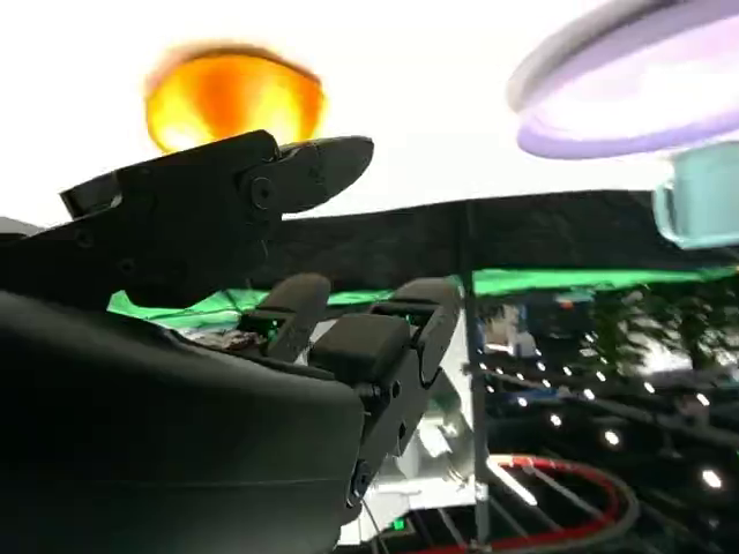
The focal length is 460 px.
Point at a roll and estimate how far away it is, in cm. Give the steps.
Pixel: (232, 98)
Endpoints: (143, 104), (322, 89)
Size in pixels = √((322 - 143)² + (104 - 89)²) = 180 px
True size ≈ 10.3 cm
Depth = focal length · true size / size in pixels = 460 · 10.3 / 180 = 26.3 cm
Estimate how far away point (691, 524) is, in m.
3.941
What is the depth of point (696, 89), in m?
0.300
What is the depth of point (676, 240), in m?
0.473
